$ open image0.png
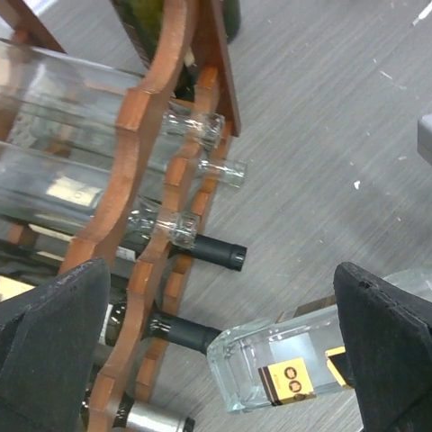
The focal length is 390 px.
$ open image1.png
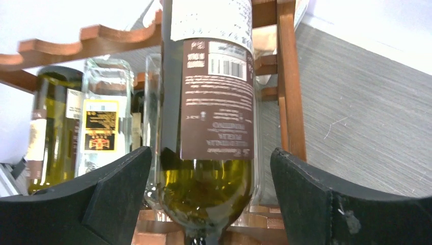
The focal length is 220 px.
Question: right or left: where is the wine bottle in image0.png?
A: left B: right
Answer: A

